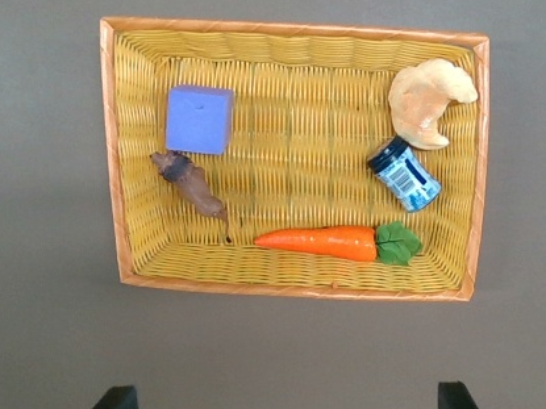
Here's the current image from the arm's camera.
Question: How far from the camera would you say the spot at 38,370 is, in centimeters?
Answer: I'd say 67.9 centimeters.

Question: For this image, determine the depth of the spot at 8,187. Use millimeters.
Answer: 637 millimeters or so.

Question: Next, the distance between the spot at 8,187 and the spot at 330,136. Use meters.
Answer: Roughly 0.388 meters.

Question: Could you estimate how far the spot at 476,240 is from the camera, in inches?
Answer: Looks like 20.9 inches.

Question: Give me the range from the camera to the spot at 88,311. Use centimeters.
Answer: About 65.6 centimeters.

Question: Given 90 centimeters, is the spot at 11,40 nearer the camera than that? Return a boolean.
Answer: True

